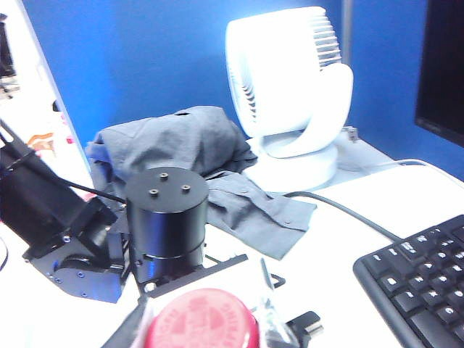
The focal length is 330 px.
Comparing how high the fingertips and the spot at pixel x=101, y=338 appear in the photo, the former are higher.
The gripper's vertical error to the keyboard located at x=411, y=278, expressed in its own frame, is 7.3 in down.
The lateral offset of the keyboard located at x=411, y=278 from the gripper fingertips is 7.2 in right.
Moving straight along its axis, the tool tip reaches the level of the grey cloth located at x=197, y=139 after 15.6 in.
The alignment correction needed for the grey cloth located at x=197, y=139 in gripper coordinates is 2.3 in left and 5.5 in down.
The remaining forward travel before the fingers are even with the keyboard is 6.8 in.
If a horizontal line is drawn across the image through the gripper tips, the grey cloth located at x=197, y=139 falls above it.
